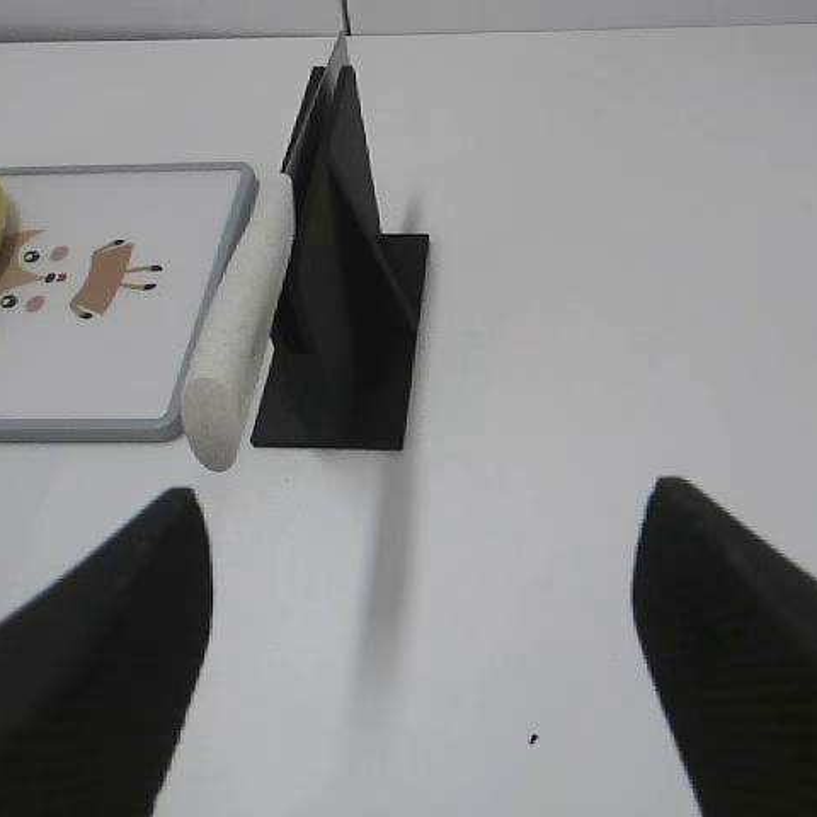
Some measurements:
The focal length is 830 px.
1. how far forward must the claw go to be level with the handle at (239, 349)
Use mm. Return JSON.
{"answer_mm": 155}
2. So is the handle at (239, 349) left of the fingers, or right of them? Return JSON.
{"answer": "left"}
